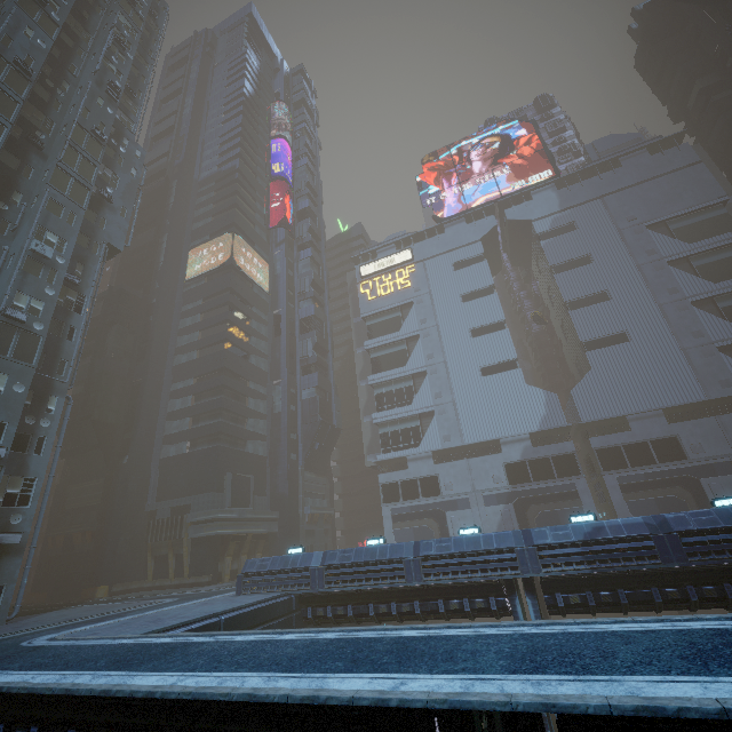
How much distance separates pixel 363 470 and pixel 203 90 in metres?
81.0

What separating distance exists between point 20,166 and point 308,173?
53096mm

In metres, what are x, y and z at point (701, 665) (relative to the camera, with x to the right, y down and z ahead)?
(5.27, 4.69, 5.74)

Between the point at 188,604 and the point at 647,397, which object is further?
the point at 647,397

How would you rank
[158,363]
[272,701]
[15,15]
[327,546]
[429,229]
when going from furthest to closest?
[429,229] > [327,546] > [158,363] > [15,15] > [272,701]

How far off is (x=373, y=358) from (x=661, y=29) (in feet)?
224

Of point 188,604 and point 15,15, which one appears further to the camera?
point 15,15

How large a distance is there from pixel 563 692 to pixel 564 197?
62.3m

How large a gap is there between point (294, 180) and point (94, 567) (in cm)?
6841

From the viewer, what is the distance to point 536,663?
6.55 meters

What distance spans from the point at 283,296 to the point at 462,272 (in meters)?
28.1

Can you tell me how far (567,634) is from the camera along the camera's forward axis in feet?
26.3

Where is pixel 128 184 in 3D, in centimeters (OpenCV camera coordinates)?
(-2488, -1901, 3838)

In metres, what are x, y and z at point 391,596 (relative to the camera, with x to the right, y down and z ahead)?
(1.43, 12.81, 20.34)

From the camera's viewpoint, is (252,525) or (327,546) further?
(327,546)

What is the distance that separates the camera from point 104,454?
40531 millimetres

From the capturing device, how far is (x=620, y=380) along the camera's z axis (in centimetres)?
4225

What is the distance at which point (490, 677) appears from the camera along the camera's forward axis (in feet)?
20.3

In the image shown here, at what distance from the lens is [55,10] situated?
3388 centimetres

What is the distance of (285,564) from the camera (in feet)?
76.4

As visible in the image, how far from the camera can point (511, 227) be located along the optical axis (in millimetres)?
57156

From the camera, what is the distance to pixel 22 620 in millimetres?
22734

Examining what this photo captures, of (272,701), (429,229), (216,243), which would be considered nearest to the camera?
(272,701)
